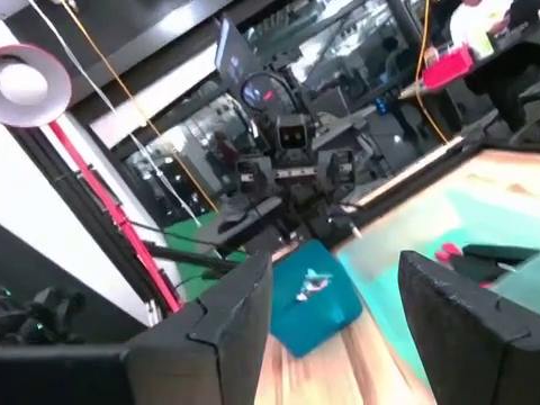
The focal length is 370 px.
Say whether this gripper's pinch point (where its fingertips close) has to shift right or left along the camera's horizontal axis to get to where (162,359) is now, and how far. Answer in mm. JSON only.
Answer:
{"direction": "left", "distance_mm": 33}

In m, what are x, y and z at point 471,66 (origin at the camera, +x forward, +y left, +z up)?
(2.281, -1.334, 0.897)

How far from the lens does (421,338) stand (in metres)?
0.087

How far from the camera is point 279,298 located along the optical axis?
63.4cm

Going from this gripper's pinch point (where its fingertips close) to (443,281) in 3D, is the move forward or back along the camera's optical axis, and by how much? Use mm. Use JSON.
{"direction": "back", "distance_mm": 28}

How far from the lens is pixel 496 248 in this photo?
1.198 ft

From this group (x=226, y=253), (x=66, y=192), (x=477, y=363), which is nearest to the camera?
(x=477, y=363)

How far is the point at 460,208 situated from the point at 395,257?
11.5 cm

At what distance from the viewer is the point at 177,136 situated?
3499 mm

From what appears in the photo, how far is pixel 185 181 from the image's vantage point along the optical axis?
354.7cm

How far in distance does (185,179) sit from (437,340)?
3.576 meters

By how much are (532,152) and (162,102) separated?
3.198m

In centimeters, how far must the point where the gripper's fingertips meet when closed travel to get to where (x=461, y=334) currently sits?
4.3

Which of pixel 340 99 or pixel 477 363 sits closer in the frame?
pixel 477 363

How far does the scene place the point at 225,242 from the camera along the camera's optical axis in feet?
3.903

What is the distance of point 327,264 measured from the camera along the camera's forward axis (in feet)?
1.970

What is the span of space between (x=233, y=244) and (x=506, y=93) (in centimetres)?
236.8

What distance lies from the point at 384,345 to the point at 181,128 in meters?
3.347

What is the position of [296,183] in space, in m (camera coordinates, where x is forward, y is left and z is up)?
(0.582, -0.044, 0.029)

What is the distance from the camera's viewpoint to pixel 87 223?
698 millimetres

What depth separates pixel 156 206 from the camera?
11.440 feet

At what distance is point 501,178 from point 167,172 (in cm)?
325.5

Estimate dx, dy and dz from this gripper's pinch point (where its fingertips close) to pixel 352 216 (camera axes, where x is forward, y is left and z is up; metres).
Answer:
(0.671, -0.160, -0.012)

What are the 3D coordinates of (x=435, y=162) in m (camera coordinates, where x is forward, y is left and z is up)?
(0.770, -0.366, 0.088)

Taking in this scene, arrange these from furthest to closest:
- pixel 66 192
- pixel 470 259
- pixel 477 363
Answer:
pixel 66 192 → pixel 470 259 → pixel 477 363

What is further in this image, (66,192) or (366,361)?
(66,192)

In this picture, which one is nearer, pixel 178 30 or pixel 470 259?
pixel 470 259
